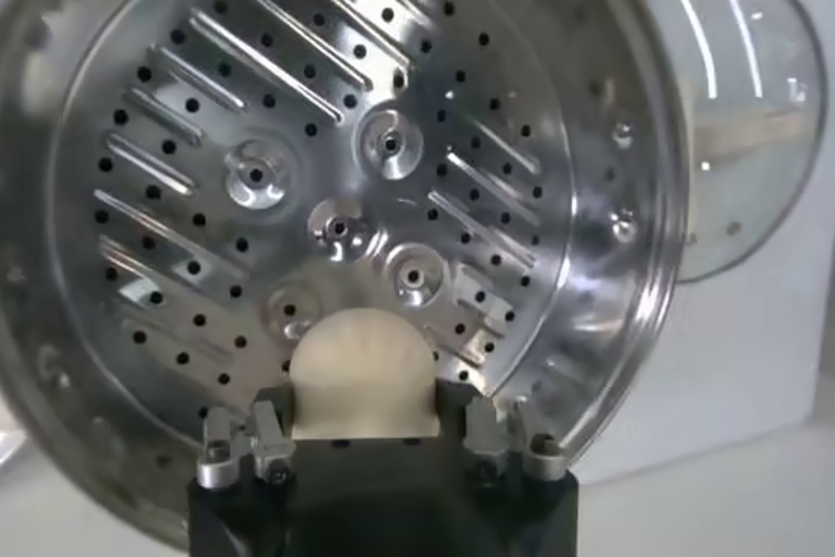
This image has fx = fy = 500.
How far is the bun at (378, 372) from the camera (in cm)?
22.8
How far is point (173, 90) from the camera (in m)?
0.232
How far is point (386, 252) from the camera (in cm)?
26.8
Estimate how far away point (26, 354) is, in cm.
19.3
